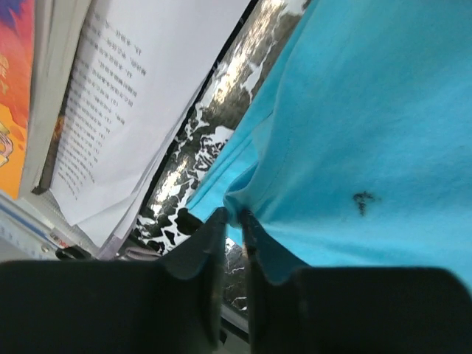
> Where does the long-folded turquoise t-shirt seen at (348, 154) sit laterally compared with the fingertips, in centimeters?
right 6.0 cm
